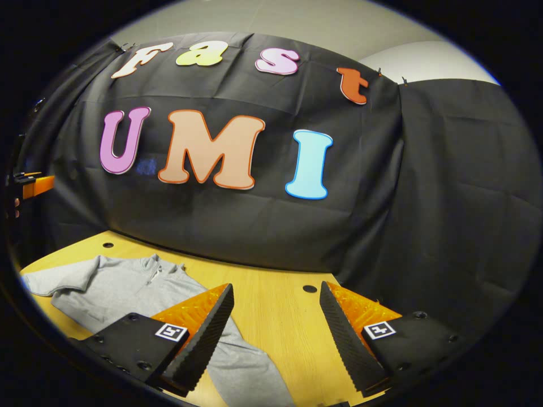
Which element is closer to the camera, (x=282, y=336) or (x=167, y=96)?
(x=282, y=336)

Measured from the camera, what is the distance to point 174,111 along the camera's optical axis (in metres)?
0.540

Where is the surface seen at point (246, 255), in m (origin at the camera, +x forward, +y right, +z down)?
(0.695, -0.102, 0.234)

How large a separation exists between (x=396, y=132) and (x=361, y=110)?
25.6 centimetres

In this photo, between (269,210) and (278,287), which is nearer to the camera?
(278,287)

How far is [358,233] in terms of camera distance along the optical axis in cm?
73.7

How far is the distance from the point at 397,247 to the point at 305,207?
0.501 m

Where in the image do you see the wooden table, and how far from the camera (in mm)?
(281, 316), 410 mm

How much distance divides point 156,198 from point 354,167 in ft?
2.797

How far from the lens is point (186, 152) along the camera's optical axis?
60.4 cm

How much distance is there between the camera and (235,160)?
64.8 cm

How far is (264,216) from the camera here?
68.2 centimetres

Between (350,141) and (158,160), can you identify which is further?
(350,141)

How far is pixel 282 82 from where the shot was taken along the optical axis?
2.061ft

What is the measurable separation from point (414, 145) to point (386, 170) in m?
0.255

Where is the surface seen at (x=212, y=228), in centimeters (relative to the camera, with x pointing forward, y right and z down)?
(66.9, -22.8, 10.9)

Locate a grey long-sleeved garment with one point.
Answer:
(123, 288)

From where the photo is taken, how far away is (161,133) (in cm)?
55.9

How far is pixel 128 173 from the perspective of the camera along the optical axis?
57.2cm
